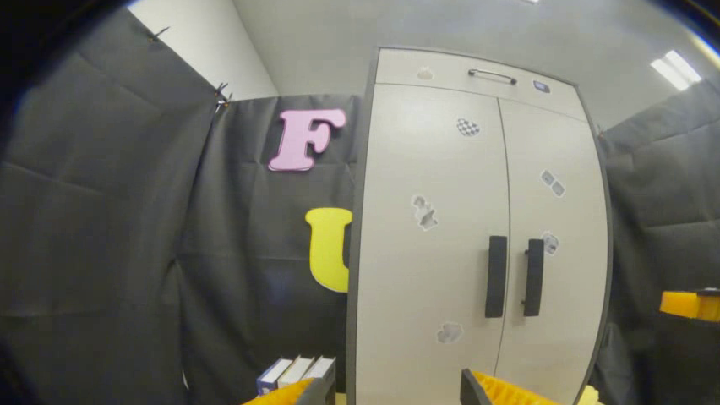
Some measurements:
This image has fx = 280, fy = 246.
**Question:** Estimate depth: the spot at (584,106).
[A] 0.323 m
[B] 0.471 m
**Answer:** B

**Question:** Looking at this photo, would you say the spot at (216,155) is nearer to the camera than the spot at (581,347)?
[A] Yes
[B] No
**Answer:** B

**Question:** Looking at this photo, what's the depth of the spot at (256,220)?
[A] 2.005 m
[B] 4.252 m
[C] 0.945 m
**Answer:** C

